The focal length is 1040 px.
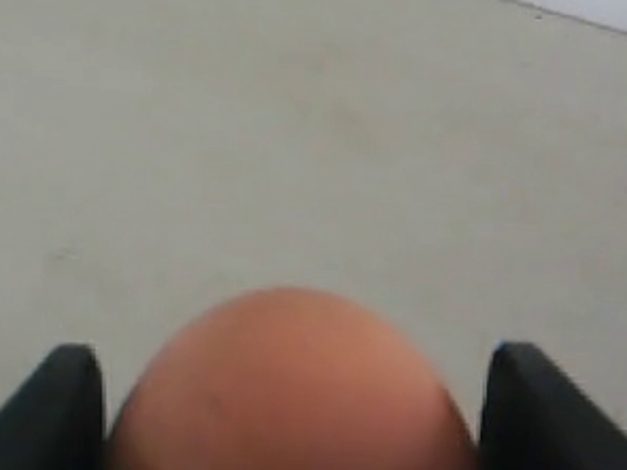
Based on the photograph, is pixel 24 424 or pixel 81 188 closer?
pixel 24 424

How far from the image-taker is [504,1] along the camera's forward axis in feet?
1.370

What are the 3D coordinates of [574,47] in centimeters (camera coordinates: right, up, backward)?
(9.8, 7.0, -38.8)

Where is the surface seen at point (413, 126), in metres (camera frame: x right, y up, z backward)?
(0.035, 0.038, -0.368)

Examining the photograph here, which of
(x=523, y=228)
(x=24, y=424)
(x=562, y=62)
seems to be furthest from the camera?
(x=562, y=62)

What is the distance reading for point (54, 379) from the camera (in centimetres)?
10.8

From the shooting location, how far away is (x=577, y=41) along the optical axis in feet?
1.284

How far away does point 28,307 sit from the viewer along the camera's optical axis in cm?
32.9

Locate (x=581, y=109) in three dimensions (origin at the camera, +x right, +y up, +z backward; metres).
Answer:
(0.093, 0.044, -0.363)

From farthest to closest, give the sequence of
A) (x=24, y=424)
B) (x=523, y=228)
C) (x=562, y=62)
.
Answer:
(x=562, y=62)
(x=523, y=228)
(x=24, y=424)

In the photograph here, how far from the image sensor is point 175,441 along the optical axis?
0.097m

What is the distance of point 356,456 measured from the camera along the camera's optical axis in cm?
9.5

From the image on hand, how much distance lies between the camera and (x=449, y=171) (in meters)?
0.349

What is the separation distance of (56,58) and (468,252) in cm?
20.5

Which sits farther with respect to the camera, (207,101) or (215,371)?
(207,101)

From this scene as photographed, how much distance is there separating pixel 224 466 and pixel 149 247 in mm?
252

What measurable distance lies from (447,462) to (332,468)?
13 mm

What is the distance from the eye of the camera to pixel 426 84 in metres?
0.384

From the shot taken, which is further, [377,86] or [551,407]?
[377,86]

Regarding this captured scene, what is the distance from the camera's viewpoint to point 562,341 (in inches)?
11.54

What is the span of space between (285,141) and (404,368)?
271mm

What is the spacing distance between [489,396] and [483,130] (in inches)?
10.00

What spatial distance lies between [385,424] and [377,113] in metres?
0.284
